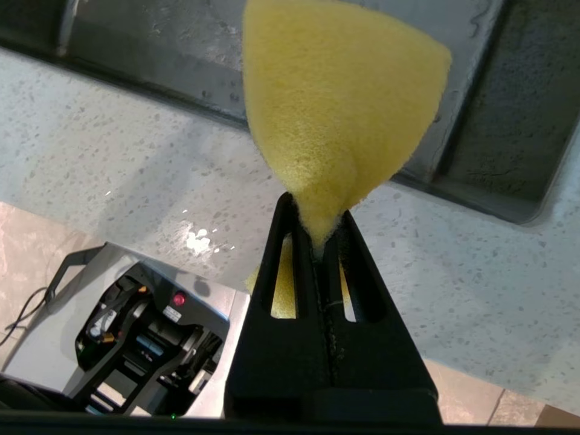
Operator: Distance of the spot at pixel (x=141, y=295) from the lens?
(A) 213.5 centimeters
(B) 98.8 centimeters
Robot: B
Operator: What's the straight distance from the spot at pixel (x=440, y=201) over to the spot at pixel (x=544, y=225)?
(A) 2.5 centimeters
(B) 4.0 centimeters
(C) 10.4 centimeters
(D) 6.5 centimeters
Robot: D
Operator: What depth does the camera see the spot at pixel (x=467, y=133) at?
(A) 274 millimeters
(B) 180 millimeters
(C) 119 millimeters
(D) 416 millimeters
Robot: D
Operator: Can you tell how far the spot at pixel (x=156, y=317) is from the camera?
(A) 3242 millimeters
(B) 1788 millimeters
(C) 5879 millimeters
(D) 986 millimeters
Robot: D
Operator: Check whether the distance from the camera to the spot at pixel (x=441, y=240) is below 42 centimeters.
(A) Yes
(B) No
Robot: A
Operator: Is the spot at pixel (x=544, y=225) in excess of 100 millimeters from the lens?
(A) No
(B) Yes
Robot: B
